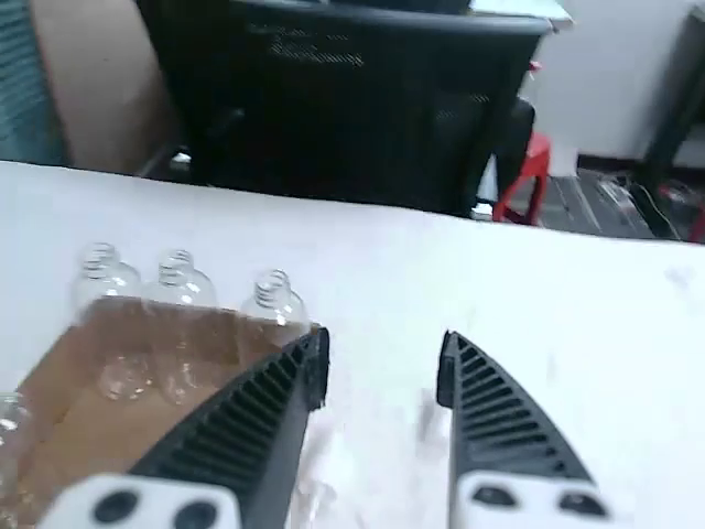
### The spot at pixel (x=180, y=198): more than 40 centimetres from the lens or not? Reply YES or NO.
YES

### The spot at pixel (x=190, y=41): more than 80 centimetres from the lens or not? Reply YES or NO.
NO

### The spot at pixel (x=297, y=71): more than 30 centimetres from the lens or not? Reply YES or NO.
YES

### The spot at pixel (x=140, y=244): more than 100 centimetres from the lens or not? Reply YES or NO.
NO

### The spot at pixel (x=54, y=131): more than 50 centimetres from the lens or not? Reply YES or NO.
YES

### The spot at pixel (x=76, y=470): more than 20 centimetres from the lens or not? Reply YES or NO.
YES

